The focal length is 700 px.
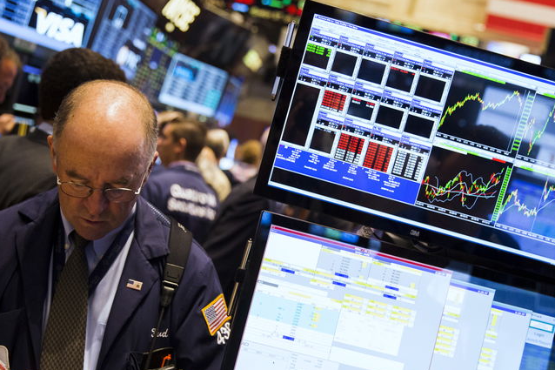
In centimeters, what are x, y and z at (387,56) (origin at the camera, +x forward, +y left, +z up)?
(189, -30, 35)

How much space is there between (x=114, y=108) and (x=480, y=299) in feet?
3.75

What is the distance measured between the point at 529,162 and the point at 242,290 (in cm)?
88

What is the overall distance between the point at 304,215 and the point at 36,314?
43.1 inches

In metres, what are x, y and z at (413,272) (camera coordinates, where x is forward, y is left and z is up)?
(1.92, -0.38, -0.24)

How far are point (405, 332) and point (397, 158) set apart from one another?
48 centimetres

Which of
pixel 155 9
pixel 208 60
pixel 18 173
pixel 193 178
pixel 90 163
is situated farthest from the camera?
pixel 208 60

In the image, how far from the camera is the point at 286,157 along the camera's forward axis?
6.25ft

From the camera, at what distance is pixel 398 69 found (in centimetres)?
190

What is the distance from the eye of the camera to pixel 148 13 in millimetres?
5571

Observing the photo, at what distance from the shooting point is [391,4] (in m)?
9.65

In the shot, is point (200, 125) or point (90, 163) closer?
point (90, 163)

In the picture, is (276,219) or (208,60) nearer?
(276,219)

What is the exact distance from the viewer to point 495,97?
6.30 ft

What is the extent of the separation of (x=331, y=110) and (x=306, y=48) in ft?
0.58

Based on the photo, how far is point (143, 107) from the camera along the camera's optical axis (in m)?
2.00

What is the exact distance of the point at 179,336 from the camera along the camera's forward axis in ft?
6.37

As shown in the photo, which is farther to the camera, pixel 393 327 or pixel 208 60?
pixel 208 60

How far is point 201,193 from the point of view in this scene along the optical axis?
450 cm

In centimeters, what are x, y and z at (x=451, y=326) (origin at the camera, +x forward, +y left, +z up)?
(193, -49, -39)

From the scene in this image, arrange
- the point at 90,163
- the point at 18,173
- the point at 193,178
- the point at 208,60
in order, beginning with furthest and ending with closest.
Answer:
the point at 208,60 → the point at 193,178 → the point at 18,173 → the point at 90,163

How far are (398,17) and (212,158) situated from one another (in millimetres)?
4443

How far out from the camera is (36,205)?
199 centimetres
